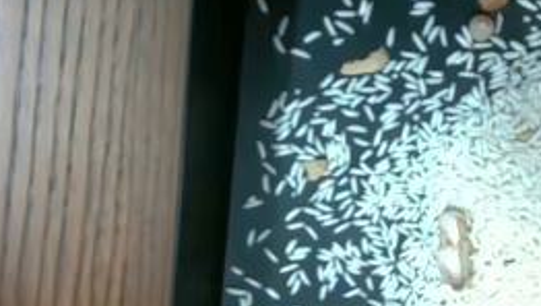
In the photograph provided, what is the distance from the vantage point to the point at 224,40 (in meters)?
0.23

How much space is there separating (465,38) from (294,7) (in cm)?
5.9

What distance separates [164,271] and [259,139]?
64 millimetres

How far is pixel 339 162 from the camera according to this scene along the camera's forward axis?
0.780ft

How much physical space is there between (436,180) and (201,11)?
10.1cm

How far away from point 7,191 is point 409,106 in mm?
148

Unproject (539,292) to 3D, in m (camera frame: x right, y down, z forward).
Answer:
(0.101, 0.052, 0.243)

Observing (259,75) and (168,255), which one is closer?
(259,75)

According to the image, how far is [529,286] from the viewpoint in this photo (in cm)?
24.3

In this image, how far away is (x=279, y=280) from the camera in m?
0.25

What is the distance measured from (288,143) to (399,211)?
0.155 ft

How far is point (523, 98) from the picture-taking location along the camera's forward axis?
223mm

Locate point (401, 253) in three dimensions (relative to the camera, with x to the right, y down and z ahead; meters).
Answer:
(0.049, 0.037, 0.245)

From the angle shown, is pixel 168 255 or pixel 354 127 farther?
pixel 168 255

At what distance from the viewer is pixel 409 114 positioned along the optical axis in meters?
0.23

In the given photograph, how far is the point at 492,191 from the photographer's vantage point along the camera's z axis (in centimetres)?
23.4

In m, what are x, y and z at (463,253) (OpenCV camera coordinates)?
(0.071, 0.037, 0.242)

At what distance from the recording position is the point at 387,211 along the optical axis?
24.1 centimetres

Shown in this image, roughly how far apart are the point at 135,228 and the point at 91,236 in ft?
0.05

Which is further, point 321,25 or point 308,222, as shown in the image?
point 308,222

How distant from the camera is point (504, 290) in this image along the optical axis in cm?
24.4
